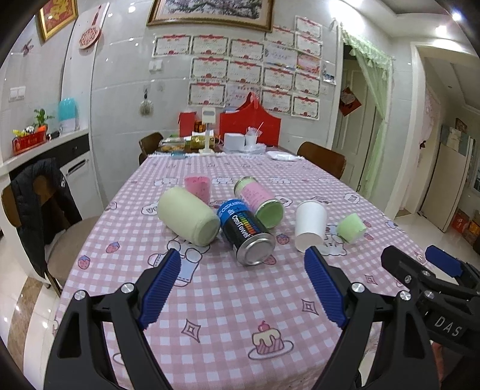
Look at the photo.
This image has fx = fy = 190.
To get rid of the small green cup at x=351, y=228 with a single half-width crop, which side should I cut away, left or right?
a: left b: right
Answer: b
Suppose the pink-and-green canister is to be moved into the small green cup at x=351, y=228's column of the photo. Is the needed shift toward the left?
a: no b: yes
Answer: a
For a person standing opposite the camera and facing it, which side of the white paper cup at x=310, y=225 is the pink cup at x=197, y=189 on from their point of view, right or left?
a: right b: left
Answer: a
